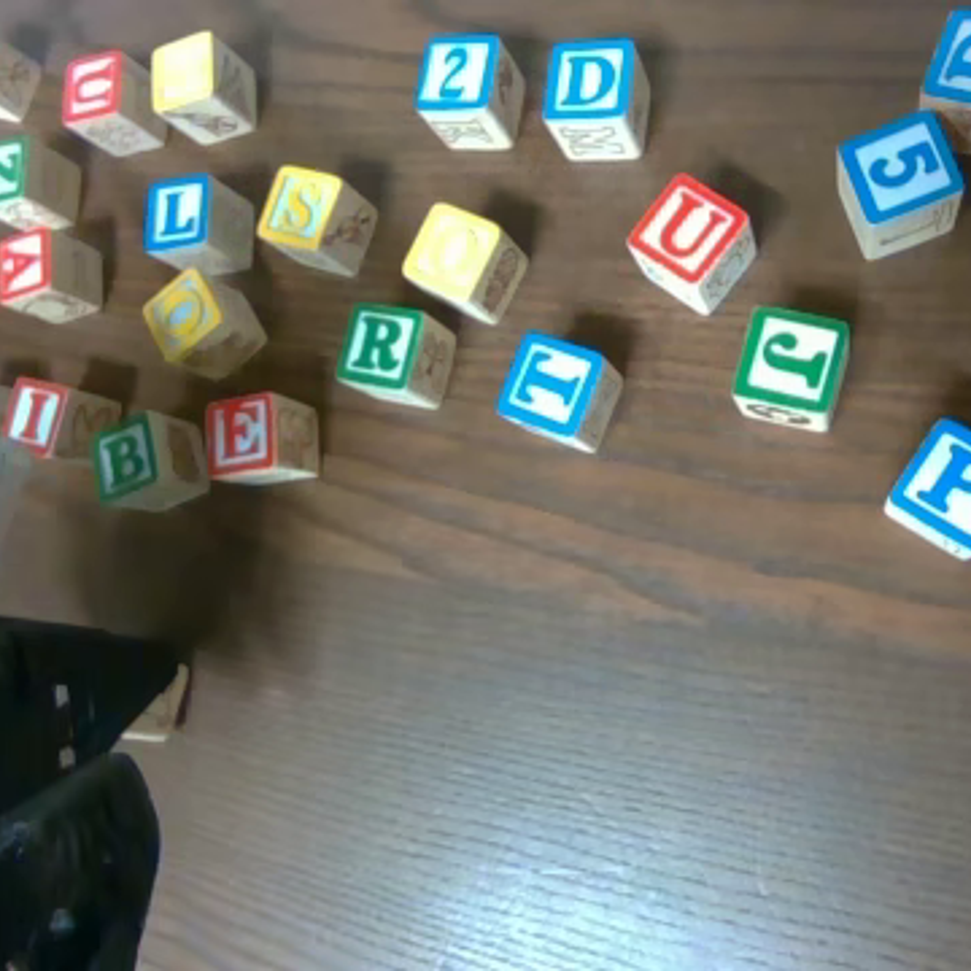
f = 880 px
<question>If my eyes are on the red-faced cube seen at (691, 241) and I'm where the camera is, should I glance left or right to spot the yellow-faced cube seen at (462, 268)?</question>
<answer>left</answer>
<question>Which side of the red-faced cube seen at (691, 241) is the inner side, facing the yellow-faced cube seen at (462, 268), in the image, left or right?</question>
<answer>left</answer>
